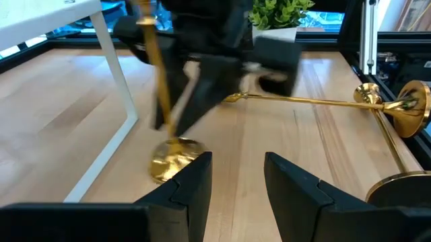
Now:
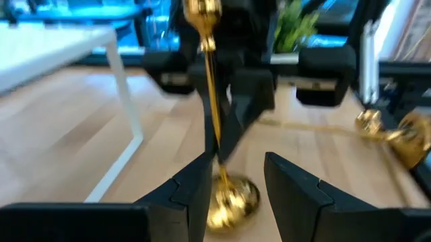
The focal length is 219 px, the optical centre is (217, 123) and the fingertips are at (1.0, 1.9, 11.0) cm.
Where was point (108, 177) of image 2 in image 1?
[102, 157]
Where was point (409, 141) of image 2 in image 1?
[408, 111]
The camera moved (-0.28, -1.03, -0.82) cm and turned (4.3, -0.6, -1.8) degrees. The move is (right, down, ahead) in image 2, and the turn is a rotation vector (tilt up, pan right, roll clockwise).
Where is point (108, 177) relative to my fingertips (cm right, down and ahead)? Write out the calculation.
Same point in image 1: (102, 157)
Lens distortion: small
With the camera's turn undone = (102, 157) rotated by (-4.3, 0.6, 1.8) degrees = (102, 170)
Parallax in y = 170 − 177 = -7 px, too small to triangulate
Depth by eye ≈ 26.1 cm
Right of the camera = (x − centre x) × depth ÷ focal length = (108 − 217) × 26.1 ÷ 219 = -13.0 cm
Down from the camera = (y − centre y) × depth ÷ focal length = (177 − 123) × 26.1 ÷ 219 = 6.4 cm
From the fingertips = (right, down, depth) − fingertips = (-13.0, 6.4, 26.1) − (1.0, 1.9, 11.0) = (-14.0, 4.5, 15.1) cm
Between the fingers? no
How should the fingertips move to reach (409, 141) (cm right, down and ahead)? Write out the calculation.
Same point in image 1: (408, 111)
Lens distortion: small
With the camera's turn undone = (408, 111) rotated by (-4.3, 0.6, 1.8) degrees = (412, 134)
Parallax in y = 134 − 141 = -7 px, too small to triangulate
Depth by eye ≈ 25.3 cm
Right of the camera ≈ 22.6 cm
Down from the camera ≈ 2.1 cm
From the fingertips = (right, down, depth) − fingertips = (22.6, 2.1, 25.3) − (1.0, 1.9, 11.0) = (21.6, 0.2, 14.3) cm
Between the fingers? no
